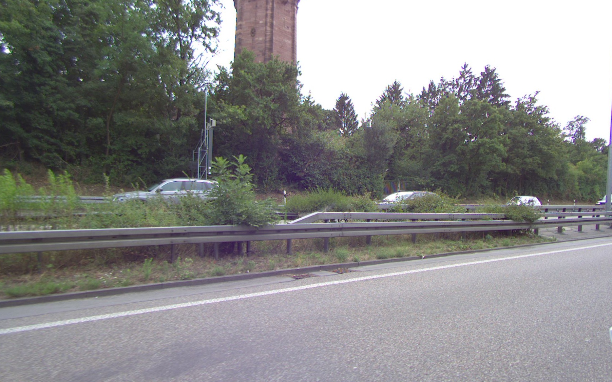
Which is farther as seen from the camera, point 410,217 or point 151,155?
point 151,155

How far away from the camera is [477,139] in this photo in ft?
119

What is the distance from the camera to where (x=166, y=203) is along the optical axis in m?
7.57

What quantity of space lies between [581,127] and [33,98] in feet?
300

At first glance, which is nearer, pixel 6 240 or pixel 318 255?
pixel 6 240

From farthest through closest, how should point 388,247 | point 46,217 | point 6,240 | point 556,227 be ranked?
1. point 556,227
2. point 388,247
3. point 46,217
4. point 6,240

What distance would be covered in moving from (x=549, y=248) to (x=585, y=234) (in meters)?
5.80

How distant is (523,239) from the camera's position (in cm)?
1137

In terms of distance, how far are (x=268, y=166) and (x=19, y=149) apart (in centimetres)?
1554

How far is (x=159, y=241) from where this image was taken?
5740mm

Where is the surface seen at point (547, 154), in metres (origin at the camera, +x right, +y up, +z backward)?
(30.69, 4.43, -43.01)

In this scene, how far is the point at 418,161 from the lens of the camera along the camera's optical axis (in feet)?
139

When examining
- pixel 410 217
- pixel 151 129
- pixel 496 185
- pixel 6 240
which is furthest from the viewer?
pixel 496 185

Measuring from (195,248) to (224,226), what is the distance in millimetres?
995

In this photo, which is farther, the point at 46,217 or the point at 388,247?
the point at 388,247

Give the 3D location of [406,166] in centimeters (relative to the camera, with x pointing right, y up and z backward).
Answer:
(1268, 300, -4239)

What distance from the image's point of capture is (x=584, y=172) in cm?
6037

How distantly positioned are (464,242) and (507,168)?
37.8 meters

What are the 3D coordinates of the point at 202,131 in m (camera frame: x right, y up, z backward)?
(-6.91, 3.82, -22.22)

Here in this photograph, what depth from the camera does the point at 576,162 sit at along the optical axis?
63.1 metres

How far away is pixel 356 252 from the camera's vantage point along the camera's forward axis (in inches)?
300

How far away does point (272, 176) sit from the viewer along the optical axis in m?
26.4

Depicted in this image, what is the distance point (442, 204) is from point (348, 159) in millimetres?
21944
